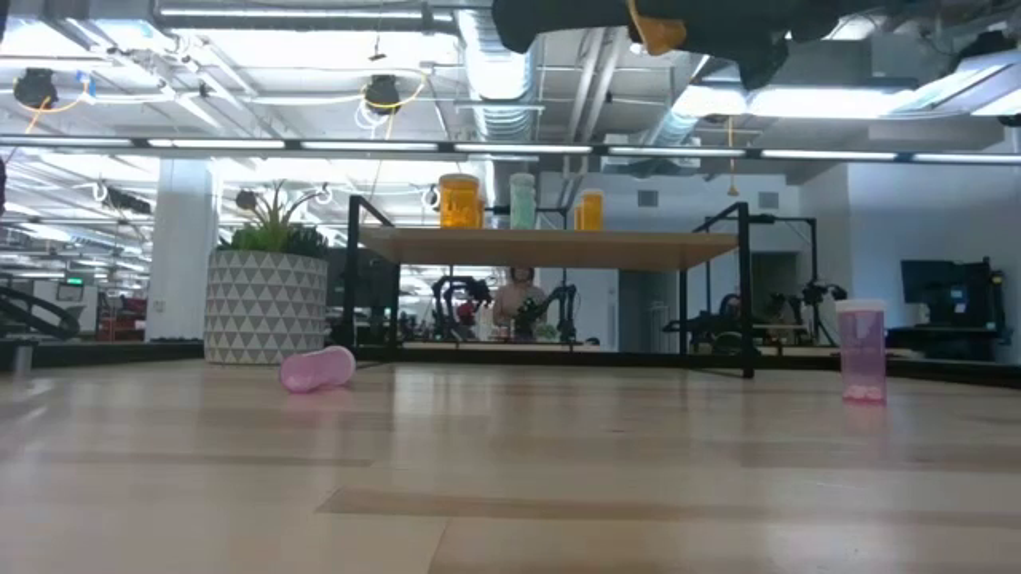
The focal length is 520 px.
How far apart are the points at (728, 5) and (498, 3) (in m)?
0.17
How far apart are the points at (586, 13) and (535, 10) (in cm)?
3.5
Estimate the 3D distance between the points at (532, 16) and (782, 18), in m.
0.15
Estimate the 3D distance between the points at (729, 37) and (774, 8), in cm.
4.7
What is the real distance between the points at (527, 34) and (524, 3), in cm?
1.9
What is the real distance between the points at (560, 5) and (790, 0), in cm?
14.4
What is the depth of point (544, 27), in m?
0.35
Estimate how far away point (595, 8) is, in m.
0.33
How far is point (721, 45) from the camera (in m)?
0.30
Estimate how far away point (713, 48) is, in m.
0.30
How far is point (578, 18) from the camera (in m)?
0.33
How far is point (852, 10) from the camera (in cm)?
27.0
